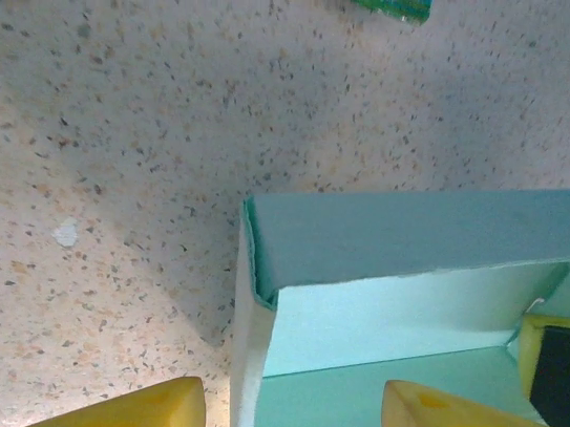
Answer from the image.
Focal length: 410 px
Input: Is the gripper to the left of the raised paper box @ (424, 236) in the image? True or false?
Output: True.
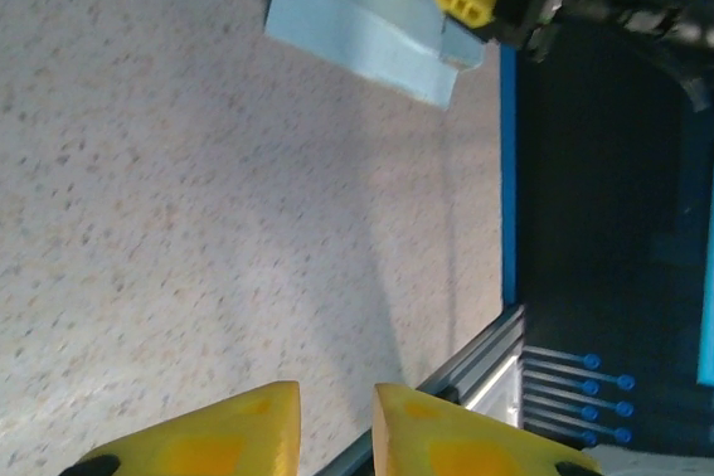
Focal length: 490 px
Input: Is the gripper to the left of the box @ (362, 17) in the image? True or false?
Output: True.
